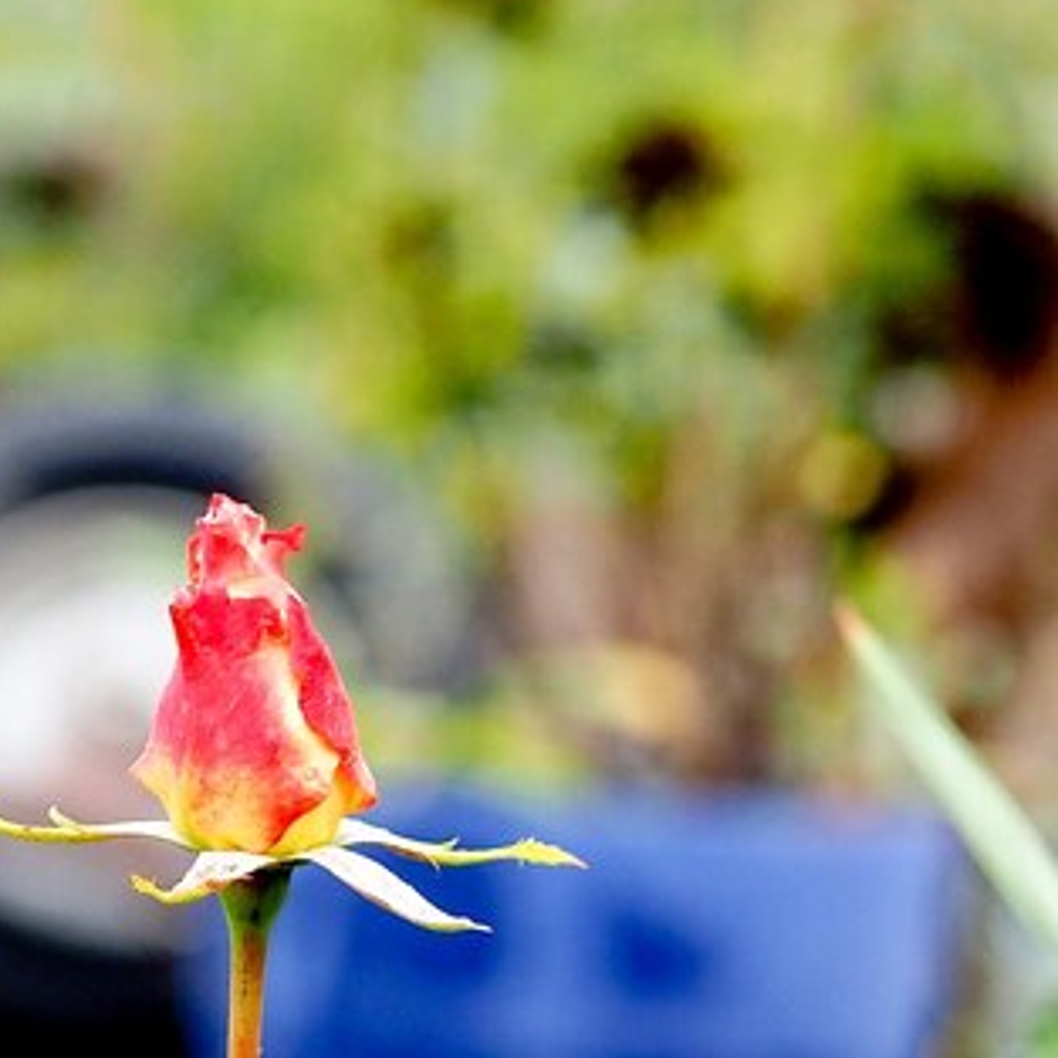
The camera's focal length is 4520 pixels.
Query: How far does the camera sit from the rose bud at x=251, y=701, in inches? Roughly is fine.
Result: 20
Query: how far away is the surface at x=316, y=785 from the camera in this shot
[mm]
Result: 510
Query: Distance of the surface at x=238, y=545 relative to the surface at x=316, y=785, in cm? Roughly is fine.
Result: 3
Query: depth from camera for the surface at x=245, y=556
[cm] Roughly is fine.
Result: 52
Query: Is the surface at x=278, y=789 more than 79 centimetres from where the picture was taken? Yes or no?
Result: No.
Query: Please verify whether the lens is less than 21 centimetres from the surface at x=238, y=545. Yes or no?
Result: No.
